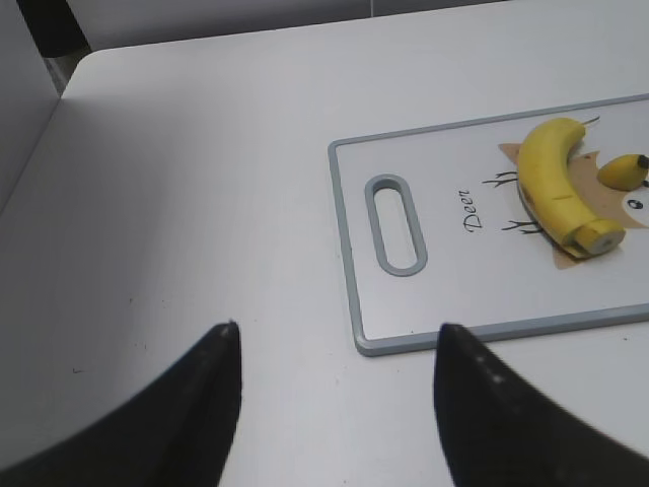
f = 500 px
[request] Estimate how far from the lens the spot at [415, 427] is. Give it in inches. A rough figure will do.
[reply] 13 in
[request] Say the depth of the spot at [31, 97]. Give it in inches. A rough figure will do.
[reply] 21 in
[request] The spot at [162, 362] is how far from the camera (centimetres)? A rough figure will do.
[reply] 36 cm
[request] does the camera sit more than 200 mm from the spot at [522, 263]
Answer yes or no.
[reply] yes
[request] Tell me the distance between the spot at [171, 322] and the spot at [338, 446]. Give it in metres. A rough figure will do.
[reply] 0.16 m
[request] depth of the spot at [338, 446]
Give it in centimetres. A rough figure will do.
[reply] 32 cm
